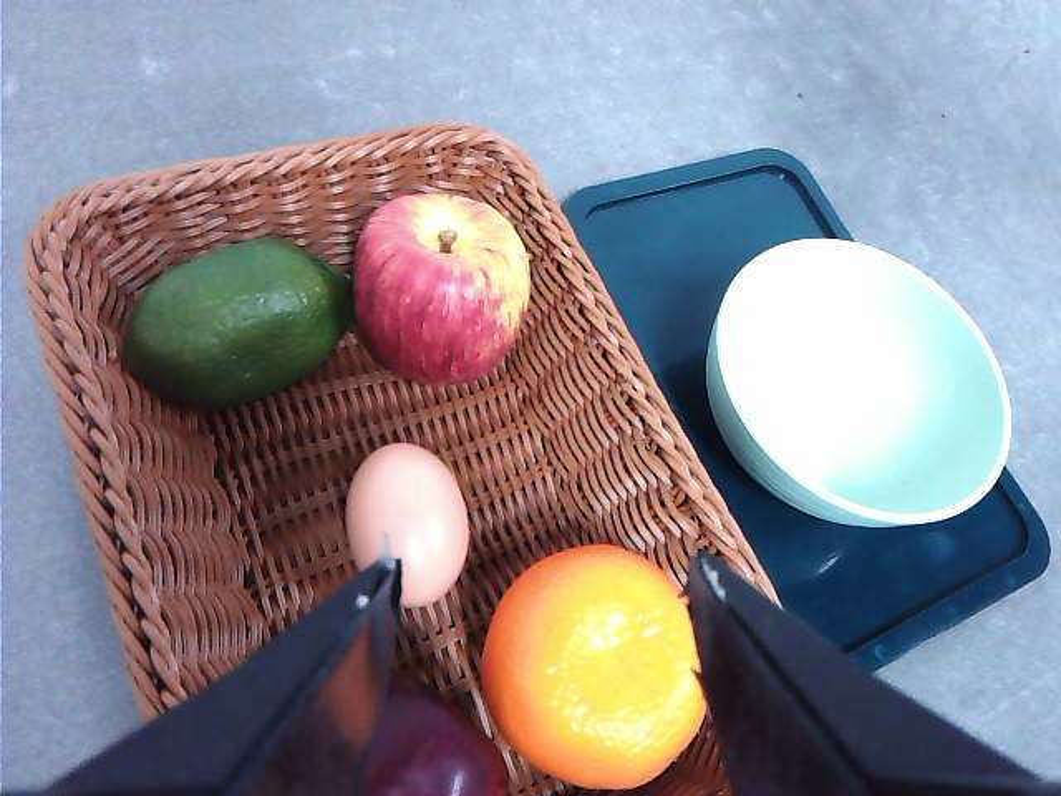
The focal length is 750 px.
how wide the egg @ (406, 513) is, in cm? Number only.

4.3

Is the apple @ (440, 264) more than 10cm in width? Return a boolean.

False

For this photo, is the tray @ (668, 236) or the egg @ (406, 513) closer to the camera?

egg

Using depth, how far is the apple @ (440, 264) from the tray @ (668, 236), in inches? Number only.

7.0

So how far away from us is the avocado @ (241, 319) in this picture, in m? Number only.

0.272

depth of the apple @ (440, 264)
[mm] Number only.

277

